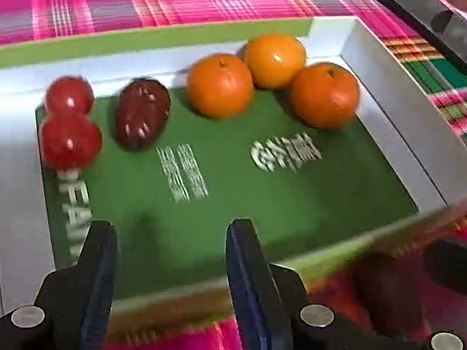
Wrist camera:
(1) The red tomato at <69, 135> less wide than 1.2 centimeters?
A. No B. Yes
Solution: A
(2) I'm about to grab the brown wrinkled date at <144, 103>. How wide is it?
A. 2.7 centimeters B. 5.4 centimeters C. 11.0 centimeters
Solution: A
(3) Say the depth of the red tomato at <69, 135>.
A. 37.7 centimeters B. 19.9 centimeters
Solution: B
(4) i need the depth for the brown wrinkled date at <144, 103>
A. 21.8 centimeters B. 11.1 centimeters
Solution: A
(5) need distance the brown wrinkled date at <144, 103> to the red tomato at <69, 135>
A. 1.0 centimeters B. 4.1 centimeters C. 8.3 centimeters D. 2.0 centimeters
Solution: B
